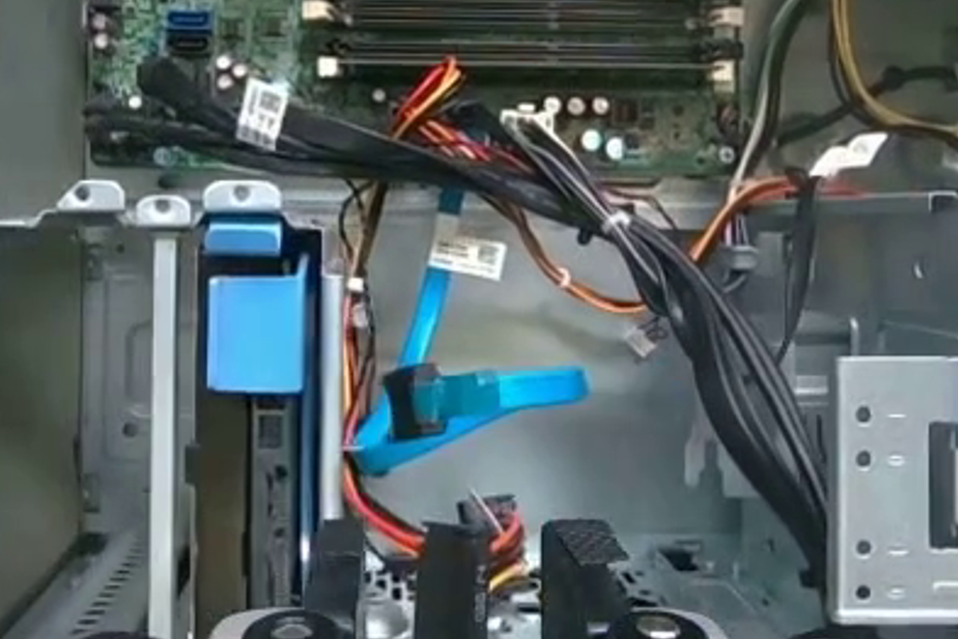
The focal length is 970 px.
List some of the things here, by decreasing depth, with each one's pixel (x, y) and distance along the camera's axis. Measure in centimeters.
- black cable bundle: [747, 398], 26.2 cm
- blue plastic latch: [257, 337], 22.0 cm
- blue plastic latch: [259, 237], 21.8 cm

